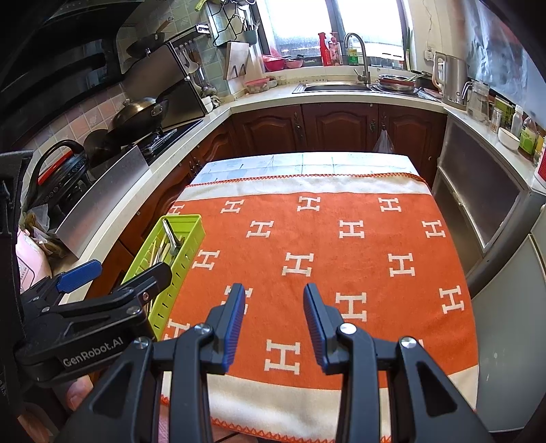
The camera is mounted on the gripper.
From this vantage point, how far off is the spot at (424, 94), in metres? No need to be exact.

0.74 m.

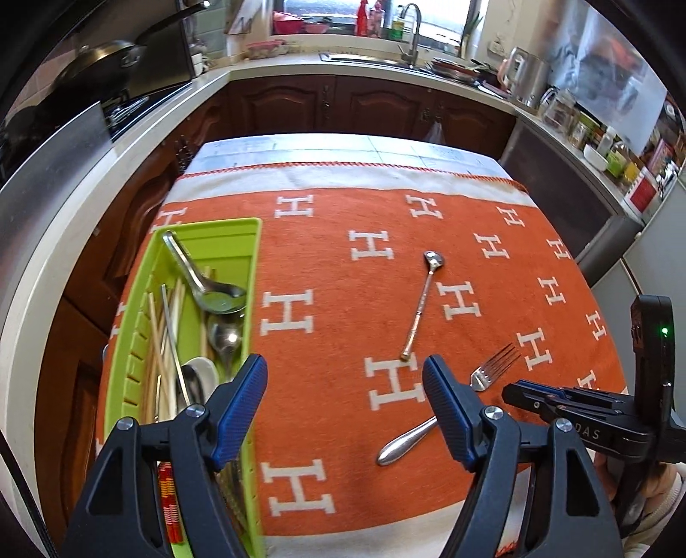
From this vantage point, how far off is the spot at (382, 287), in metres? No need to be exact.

0.26 m.

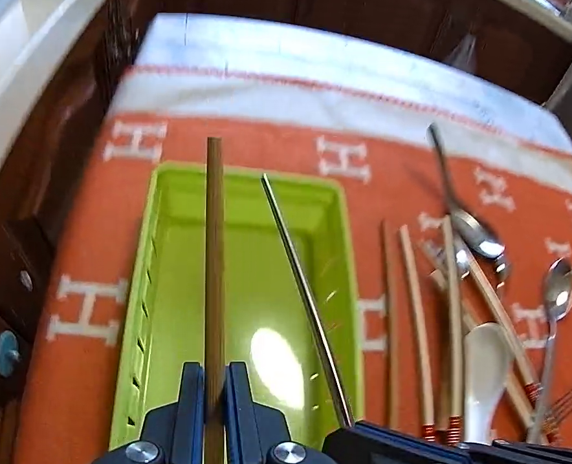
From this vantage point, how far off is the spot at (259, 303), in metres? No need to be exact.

0.24 m.

